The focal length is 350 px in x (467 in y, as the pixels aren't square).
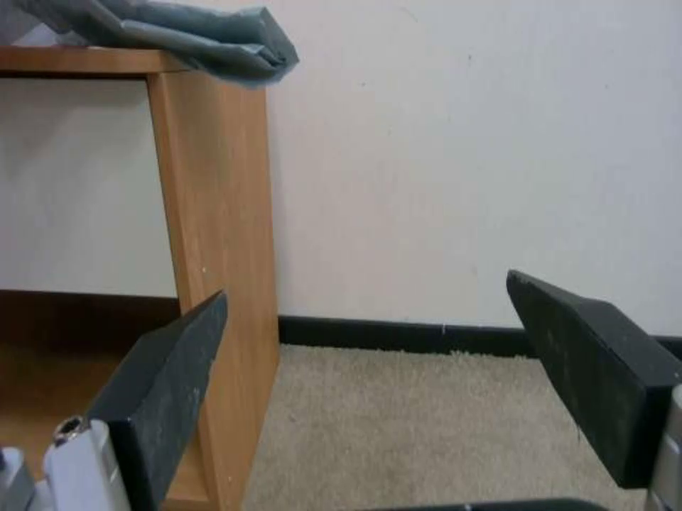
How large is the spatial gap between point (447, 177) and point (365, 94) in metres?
0.197

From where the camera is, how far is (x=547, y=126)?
2.102ft

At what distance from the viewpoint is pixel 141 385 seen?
81 mm

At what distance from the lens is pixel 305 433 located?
24.66 inches

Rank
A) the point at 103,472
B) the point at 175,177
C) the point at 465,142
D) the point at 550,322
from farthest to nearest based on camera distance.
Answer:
the point at 465,142, the point at 175,177, the point at 550,322, the point at 103,472

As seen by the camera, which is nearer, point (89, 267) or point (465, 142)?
point (89, 267)

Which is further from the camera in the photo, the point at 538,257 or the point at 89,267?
the point at 538,257

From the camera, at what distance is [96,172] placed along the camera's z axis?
313 mm

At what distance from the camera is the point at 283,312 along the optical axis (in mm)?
778

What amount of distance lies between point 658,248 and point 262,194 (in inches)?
31.54

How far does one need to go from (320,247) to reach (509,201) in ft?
1.255

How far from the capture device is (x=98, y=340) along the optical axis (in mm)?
645

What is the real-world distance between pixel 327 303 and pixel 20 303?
54.0cm

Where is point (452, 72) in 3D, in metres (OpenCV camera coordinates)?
(0.198, -0.245, 0.614)

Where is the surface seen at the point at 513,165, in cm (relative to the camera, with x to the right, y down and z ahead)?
(33.1, -13.3, 66.4)

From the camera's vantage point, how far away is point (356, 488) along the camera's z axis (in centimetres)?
54.9

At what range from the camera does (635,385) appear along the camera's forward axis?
0.246 ft

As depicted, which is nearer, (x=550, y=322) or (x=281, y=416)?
(x=550, y=322)

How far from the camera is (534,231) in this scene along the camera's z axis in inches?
27.80

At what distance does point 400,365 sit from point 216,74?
60.9cm

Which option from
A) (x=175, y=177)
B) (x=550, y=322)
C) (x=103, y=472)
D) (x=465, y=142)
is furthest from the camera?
(x=465, y=142)

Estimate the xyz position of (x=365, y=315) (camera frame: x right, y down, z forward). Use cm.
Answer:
(5.4, 9.7, 78.0)

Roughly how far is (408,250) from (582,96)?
1.235 ft
